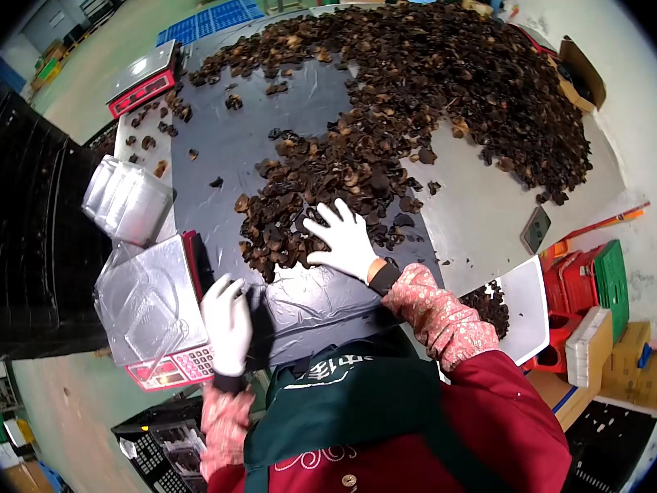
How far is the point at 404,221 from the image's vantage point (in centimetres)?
53.4

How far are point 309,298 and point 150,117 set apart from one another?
789 millimetres

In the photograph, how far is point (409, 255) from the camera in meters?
0.53

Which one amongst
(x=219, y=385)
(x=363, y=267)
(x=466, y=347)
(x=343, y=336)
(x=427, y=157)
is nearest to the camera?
(x=466, y=347)

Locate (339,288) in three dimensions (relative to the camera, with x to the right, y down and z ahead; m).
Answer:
(0.024, 0.087, 0.519)

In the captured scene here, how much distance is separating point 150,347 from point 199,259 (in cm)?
22.2

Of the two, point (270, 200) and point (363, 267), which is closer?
point (363, 267)

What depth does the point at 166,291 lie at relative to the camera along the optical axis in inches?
16.11

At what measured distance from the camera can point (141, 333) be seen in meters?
0.39

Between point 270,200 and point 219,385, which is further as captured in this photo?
point 270,200

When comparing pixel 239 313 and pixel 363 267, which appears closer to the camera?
pixel 239 313

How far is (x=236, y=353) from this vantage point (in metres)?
0.34

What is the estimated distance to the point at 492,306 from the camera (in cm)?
92.9

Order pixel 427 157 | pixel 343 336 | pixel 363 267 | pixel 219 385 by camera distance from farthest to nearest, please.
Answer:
pixel 427 157 > pixel 343 336 > pixel 363 267 > pixel 219 385

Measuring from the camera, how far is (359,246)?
472 mm

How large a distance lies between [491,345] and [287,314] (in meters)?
0.39

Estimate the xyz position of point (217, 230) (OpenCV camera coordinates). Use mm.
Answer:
(-258, -39, 544)

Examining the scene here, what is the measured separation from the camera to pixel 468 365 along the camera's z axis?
0.875ft

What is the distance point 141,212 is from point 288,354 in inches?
18.15

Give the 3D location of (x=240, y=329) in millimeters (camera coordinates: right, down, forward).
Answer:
(-135, 127, 355)

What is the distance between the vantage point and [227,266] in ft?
1.73

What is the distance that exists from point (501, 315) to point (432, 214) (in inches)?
30.21

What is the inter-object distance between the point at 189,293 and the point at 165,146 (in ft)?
1.57
